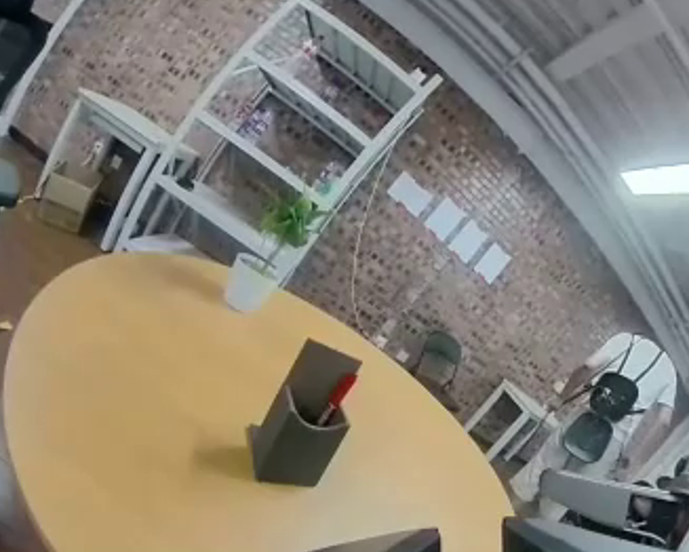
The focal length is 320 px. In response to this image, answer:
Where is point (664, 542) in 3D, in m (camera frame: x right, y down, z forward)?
(0.184, 0.154, 0.078)

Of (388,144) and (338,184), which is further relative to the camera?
(388,144)

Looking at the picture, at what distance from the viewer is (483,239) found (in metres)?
2.48

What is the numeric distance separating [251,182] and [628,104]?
2.69 metres

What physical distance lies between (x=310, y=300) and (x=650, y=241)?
2805mm

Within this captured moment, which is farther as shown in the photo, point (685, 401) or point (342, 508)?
point (685, 401)

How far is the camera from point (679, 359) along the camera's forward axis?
2.35m

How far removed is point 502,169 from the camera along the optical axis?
2393 mm

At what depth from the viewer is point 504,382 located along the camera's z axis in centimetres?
252.8

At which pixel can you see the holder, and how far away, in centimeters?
[296, 435], 33.6 centimeters

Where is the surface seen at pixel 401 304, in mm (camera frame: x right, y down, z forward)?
(446, 219, 2583)

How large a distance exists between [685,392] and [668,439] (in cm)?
81.9

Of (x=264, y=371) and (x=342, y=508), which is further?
(x=264, y=371)

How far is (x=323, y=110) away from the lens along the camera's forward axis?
5.919ft

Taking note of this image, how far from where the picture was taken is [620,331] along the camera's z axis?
2.51 metres

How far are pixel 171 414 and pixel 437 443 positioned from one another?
55.5cm

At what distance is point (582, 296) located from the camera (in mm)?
2483

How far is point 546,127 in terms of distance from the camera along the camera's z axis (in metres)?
2.05
